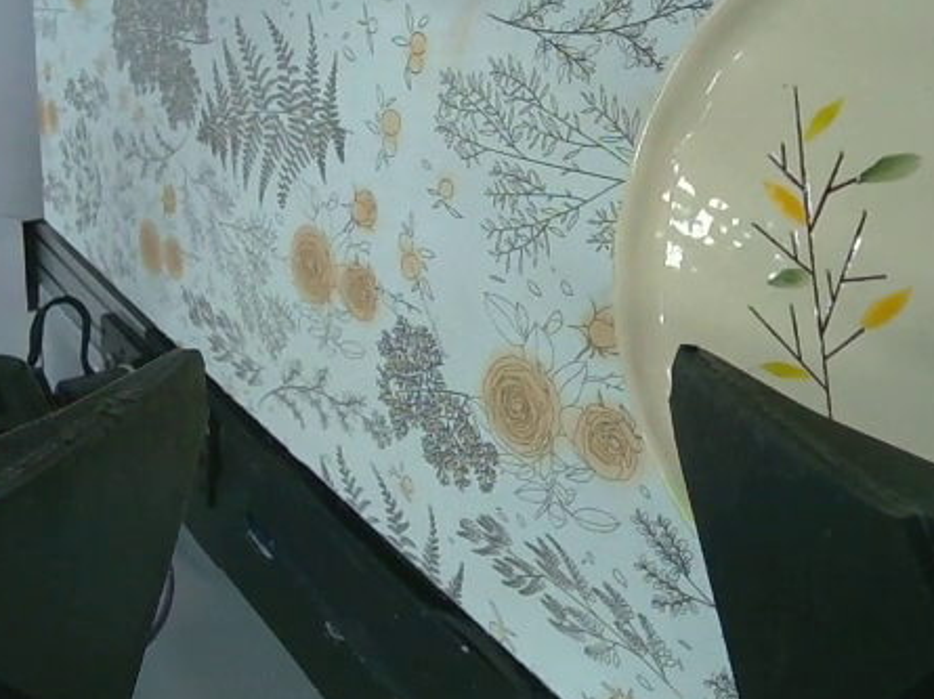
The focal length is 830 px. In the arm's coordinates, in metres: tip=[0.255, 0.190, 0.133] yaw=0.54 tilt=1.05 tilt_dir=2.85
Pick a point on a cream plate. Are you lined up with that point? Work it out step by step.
Cream plate: pixel (872, 200)
Going straight down, the gripper lands at: (759, 287)
Gap right in the image ≈ 0.027 m
Gap up in the image ≈ 0.026 m
Image right, in the arm's axes = (cos(yaw), sin(yaw)) = (cos(0.54), sin(0.54)) = (0.858, 0.514)
Image up, in the arm's axes = (-sin(yaw), cos(yaw)) = (-0.514, 0.858)
Move = gap right * image right + gap up * image up = 0.027 * (0.858, 0.514) + 0.026 * (-0.514, 0.858) = (0.010, 0.036) m
Target = tip + move = (0.255, 0.190) + (0.010, 0.036) = (0.265, 0.226) m
Length of the move = sqrt(0.010^2 + 0.036^2) = 0.037 m
Lined up (within 0.02 m)? 0.037 >= 0.02, so no
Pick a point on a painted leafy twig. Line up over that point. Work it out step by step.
Painted leafy twig: pixel (796, 194)
Going straight down, the gripper lands at: (759, 287)
Gap right in the image ≈ 0.008 m
Gap up in the image ≈ 0.025 m
Image right, in the arm's axes = (cos(yaw), sin(yaw)) = (cos(0.54), sin(0.54)) = (0.858, 0.514)
Image up, in the arm's axes = (-sin(yaw), cos(yaw)) = (-0.514, 0.858)
Move = gap right * image right + gap up * image up = 0.008 * (0.858, 0.514) + 0.025 * (-0.514, 0.858) = (-0.006, 0.026) m
Target = tip + move = (0.255, 0.190) + (-0.006, 0.026) = (0.249, 0.216) m
Length of the move = sqrt((-0.006)^2 + 0.026^2) = 0.027 m
Lined up before the move (within 0.02 m)? 0.027 >= 0.02, so no
